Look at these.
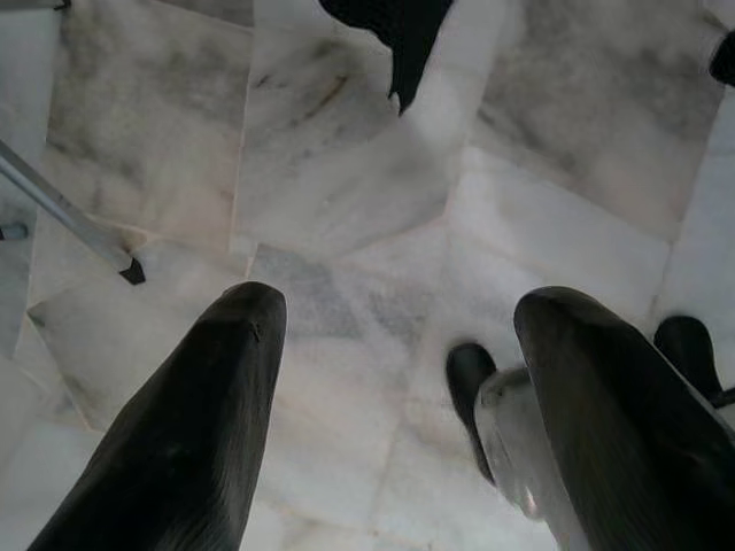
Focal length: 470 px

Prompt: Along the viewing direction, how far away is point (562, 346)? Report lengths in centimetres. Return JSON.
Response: {"estimate_cm": 8.0}

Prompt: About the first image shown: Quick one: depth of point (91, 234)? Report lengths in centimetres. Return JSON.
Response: {"estimate_cm": 59.6}

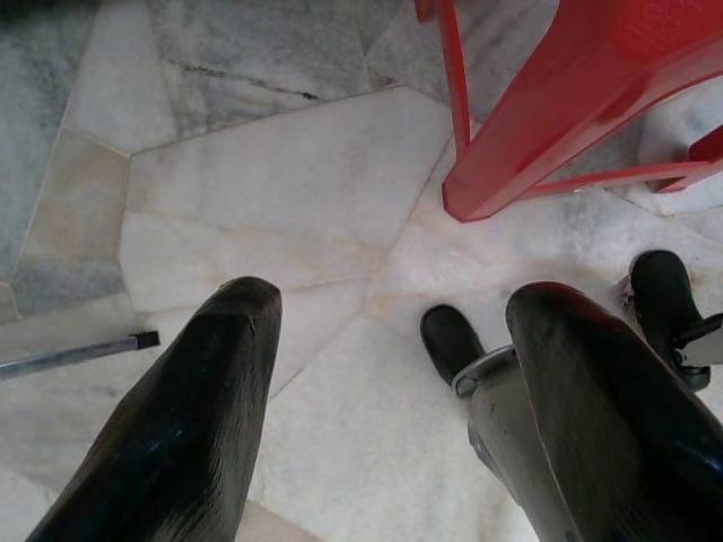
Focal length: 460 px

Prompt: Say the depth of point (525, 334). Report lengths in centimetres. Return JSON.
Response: {"estimate_cm": 9.6}

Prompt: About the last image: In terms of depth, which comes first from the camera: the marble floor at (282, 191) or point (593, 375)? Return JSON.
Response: {"estimate": "point (593, 375)"}

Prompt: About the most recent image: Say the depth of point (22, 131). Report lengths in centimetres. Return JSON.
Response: {"estimate_cm": 68.3}

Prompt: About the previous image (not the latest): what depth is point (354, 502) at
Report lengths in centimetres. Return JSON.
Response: {"estimate_cm": 64.7}

